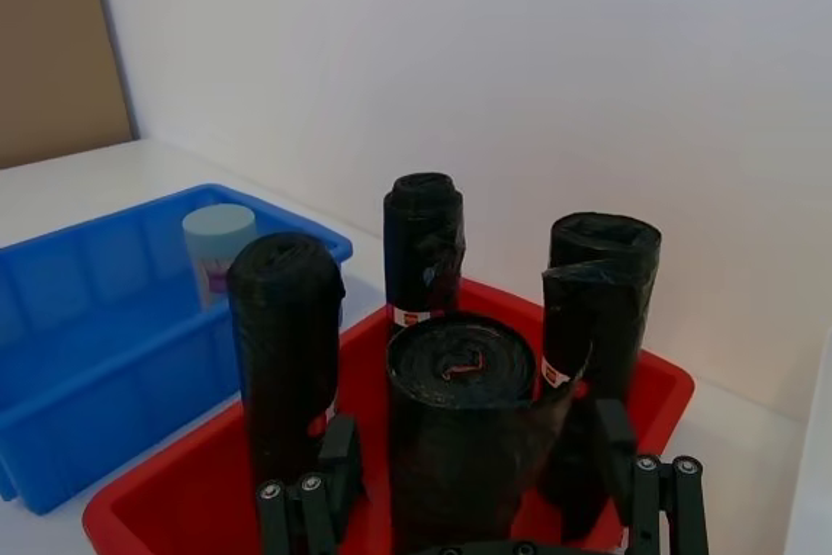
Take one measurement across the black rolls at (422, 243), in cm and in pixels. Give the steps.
Real size: about 4.1 cm
Edges: (384, 243), (465, 243)
Apparent size = 465 - 384 = 81 px
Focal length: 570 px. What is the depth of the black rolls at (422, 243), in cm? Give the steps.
Distance from the camera = focal length * real size / apparent size = 570 * 4.1 / 81 = 28.9 cm
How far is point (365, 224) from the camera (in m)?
0.58
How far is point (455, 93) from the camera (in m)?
0.45
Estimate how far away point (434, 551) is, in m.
0.11
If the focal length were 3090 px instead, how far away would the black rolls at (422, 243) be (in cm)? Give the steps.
Distance from the camera = focal length * real size / apparent size = 3090 * 4.1 / 81 = 156.4 cm
